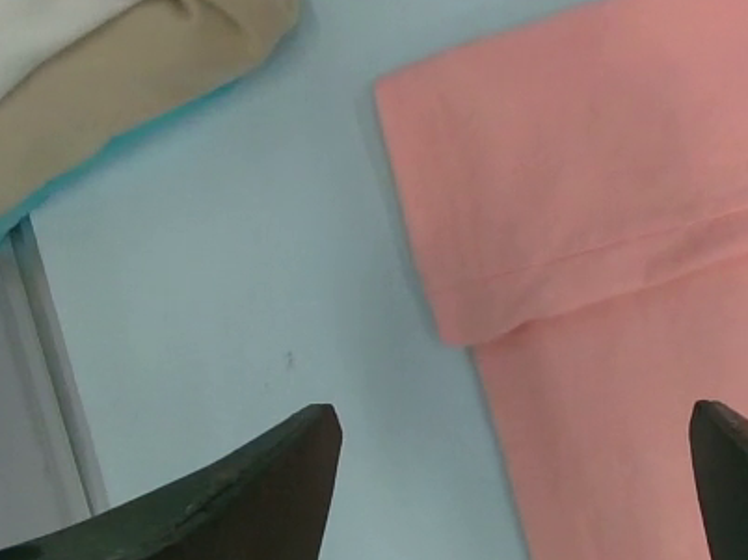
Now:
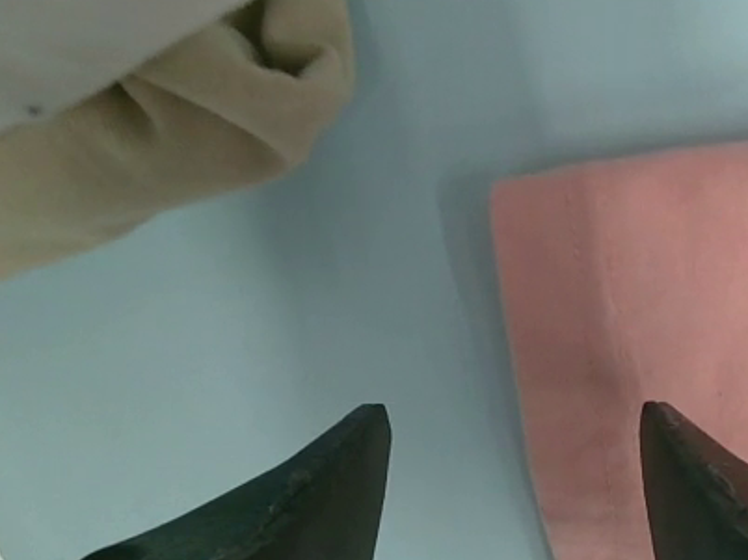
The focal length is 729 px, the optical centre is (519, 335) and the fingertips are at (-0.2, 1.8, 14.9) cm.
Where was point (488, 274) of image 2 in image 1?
[383, 144]
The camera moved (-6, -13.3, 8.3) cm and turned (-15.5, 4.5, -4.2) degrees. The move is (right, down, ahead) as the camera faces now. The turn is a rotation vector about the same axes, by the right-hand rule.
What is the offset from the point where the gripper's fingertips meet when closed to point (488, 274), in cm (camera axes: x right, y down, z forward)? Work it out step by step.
Same point in image 1: (383, 144)
Lens distortion: small
Corrected for the turn = (383, 144) rotated by (15.5, -4.5, 4.2) degrees = (326, -109)
Shift in y = -109 - 274 = -383 px
Pixels from centre = -109 - 335 = -444 px
Depth = (focal length · move down - pixels from centre · move ahead) / shift = (729 · (-13.3) - (-444) · 8.3) / (-383) = (-9695.7 - (-3685.2)) / (-383) = -6010.5 / (-383) = 15.7 cm
Right of the camera = (x - centre x) · depth / focal length = (488 - 519) · 15.7 / 729 = -0.7 cm
Down from the camera = (y - centre y) · depth / focal length = (274 - 335) · 15.7 / 729 = -1.3 cm
From the fingertips = (right, down, depth) - fingertips = (-0.7, -1.3, 15.7) - (-0.2, 1.8, 14.9) = (-0.5, -3.1, 0.8) cm
Between the fingers? no
